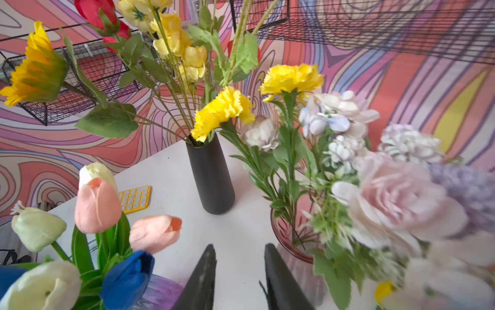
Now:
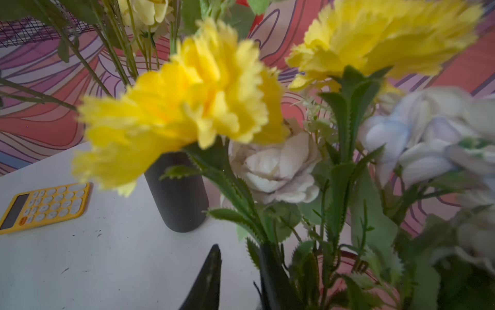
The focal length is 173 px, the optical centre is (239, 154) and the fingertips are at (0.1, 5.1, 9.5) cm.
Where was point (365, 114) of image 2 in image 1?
[295, 107]
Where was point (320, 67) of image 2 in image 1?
[270, 91]
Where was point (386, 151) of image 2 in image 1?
[304, 121]
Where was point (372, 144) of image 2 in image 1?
[300, 120]
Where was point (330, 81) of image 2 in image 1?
[278, 96]
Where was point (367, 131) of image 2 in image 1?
[299, 115]
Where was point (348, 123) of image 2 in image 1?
[286, 111]
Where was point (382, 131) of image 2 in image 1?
[303, 113]
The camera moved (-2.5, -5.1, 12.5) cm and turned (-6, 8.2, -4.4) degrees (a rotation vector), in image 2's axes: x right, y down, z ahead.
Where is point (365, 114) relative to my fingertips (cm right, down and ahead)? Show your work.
In image 1: (295, 107)
Lens distortion: small
Corrected for the turn = (295, 107) rotated by (6, -8.2, 4.4) degrees = (274, 93)
Shift in x = 274 − 365 = -91 px
Pixels from centre = 274 − 239 = 35 px
Depth = (focal length × move right − pixels from centre × move ahead) ÷ shift = (173 × (-2.5) − 35 × 12.5) ÷ (-91) = (-432.5 − 437.5) ÷ (-91) = -870 ÷ (-91) = 9.6 cm
Right of the camera = (x − centre x) × depth ÷ focal length = (365 − 239) × 9.6 ÷ 173 = 7.0 cm
Down from the camera = (y − centre y) × depth ÷ focal length = (114 − 154) × 9.6 ÷ 173 = -2.2 cm
From the fingertips = (right, down, depth) − fingertips = (7.0, -2.2, 9.6) − (0.1, 5.1, 9.5) = (6.9, -7.3, 0.1) cm
Between the fingers? no
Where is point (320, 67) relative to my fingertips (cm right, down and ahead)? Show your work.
In image 1: (270, 91)
Lens distortion: small
Corrected for the turn = (270, 91) rotated by (6, -8.2, 4.4) degrees = (251, 73)
Shift in x = 251 − 320 = -69 px
Pixels from centre = 251 − 239 = 12 px
Depth = (focal length × move right − pixels from centre × move ahead) ÷ shift = (173 × (-2.5) − 12 × 12.5) ÷ (-69) = (-432.5 − 150) ÷ (-69) = -582.5 ÷ (-69) = 8.4 cm
Right of the camera ≈ 4.0 cm
Down from the camera ≈ -3.9 cm
From the fingertips = (right, down, depth) − fingertips = (4.0, -3.9, 8.4) − (0.1, 5.1, 9.5) = (3.9, -9.0, -1.1) cm
Between the fingers? no
